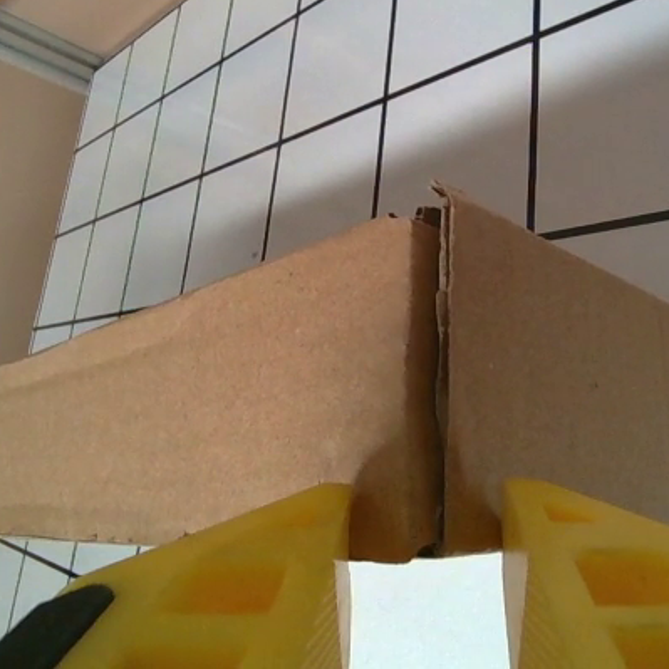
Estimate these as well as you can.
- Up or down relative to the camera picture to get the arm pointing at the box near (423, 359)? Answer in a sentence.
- To line up on the box near (423, 359), the camera view shows the gripper should go up.
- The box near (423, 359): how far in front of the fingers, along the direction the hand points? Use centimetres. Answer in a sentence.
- The remaining forward travel before the fingers are even with the box near (423, 359) is 1.1 cm.
